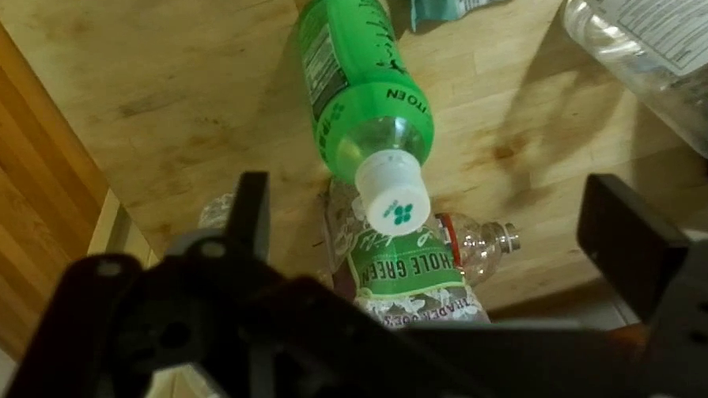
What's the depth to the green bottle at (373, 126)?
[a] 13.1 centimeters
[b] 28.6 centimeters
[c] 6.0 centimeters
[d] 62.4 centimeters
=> b
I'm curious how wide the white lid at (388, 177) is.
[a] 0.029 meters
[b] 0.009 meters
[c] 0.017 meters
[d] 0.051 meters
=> a
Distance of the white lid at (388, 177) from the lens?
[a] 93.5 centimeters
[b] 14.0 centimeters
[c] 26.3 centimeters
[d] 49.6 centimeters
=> c
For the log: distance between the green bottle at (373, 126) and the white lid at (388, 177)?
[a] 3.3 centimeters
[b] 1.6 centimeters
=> a
